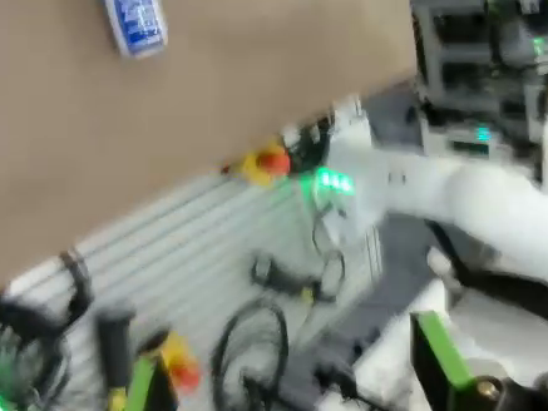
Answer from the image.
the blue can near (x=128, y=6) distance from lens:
40.8 centimeters
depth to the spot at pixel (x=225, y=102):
56.9 centimeters
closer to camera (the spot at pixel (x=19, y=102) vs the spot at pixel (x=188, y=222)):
the spot at pixel (x=19, y=102)
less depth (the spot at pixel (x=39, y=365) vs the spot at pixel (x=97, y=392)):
the spot at pixel (x=39, y=365)
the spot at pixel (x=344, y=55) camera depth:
71.2 centimeters
